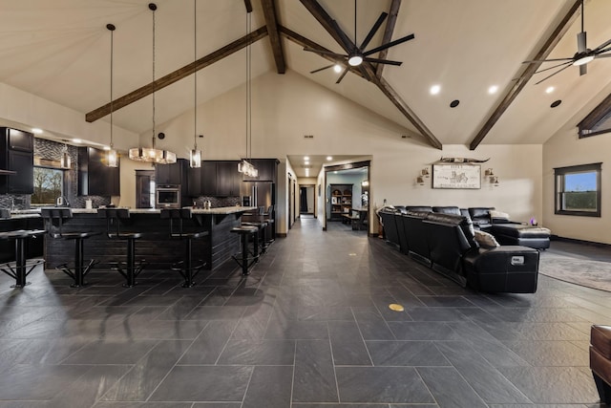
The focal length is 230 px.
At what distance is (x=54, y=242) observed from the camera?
378 centimetres

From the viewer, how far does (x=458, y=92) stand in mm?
5477

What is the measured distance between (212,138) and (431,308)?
23.2 ft

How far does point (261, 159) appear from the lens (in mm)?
6938

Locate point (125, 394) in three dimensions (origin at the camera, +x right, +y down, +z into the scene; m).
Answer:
(-1.08, 1.14, 1.39)

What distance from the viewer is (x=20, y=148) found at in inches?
180

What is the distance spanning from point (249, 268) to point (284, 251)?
138 cm

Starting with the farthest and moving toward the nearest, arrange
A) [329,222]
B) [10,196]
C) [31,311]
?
1. [329,222]
2. [10,196]
3. [31,311]

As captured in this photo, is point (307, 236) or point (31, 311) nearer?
point (31, 311)

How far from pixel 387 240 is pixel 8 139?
8.16 m

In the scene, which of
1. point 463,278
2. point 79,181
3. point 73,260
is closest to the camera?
point 463,278

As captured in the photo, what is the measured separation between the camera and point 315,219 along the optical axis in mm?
13227

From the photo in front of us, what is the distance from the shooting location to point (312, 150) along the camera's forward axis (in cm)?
727

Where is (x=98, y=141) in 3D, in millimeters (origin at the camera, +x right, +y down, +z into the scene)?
(-5237, -1572, 5875)

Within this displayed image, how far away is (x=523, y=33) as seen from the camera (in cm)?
436

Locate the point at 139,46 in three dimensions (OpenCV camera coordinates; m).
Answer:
(-3.23, -3.07, 4.52)

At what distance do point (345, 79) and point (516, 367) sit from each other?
6477mm

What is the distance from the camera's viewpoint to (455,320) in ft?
7.35

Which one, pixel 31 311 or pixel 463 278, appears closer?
pixel 31 311

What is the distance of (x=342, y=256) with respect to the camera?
15.5 ft

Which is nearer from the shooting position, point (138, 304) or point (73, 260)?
point (138, 304)

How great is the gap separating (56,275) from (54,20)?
12.5ft

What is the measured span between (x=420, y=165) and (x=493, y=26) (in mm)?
3761
